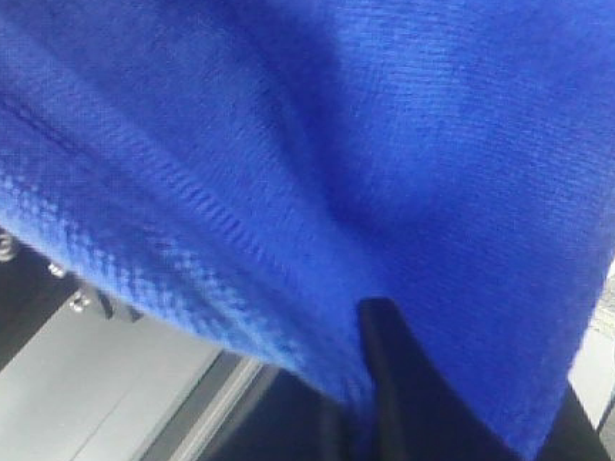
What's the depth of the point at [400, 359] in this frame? 9.7 centimeters
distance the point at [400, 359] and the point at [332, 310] 1.7 centimeters
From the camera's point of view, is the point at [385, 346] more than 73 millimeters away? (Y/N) Y
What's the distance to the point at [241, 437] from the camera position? 8.1 centimeters
